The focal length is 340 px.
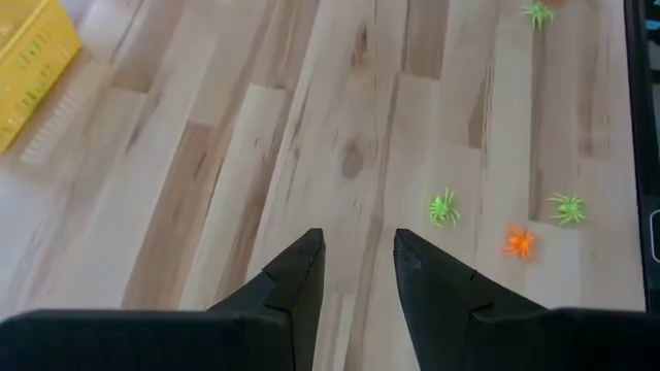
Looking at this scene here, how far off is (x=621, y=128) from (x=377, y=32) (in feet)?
0.810

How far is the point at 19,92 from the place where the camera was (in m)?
0.275

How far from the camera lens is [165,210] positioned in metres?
0.275

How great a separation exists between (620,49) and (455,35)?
0.551ft

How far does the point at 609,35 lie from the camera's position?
13.36 inches

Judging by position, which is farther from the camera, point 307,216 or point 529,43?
point 529,43

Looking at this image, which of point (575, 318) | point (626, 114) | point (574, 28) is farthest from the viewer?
point (574, 28)

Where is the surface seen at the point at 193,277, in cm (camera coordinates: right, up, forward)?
(-10.8, -7.0, 26.0)

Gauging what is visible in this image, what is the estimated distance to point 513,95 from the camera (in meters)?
0.316

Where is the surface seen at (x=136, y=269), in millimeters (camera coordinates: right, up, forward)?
(-154, -64, 260)

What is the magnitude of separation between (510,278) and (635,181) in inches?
6.05

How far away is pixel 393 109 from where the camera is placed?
0.308m

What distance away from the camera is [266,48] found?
0.324m

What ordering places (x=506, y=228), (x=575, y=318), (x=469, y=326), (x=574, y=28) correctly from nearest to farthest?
(x=575, y=318) → (x=469, y=326) → (x=506, y=228) → (x=574, y=28)

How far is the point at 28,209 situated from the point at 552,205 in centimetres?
43.9

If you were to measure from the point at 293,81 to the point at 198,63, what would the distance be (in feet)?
0.305

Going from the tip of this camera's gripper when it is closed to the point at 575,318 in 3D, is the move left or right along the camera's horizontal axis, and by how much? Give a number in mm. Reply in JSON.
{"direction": "right", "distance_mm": 18}

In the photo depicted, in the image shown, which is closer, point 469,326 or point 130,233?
point 469,326

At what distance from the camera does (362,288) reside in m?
0.262

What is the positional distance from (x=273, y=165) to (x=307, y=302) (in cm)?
22.7

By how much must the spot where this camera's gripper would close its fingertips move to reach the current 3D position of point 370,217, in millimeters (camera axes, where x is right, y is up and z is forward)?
(22, -6, 169)

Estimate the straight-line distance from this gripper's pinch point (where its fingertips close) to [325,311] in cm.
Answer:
16.5

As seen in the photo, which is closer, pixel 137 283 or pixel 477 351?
pixel 477 351

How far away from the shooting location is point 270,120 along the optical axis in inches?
11.87

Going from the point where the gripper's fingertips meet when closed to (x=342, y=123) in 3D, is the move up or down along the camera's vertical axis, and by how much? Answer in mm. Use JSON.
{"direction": "up", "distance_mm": 78}

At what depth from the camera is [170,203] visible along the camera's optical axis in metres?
0.276

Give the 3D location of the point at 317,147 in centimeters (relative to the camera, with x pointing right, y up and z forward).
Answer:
(-1.3, 3.5, 29.5)
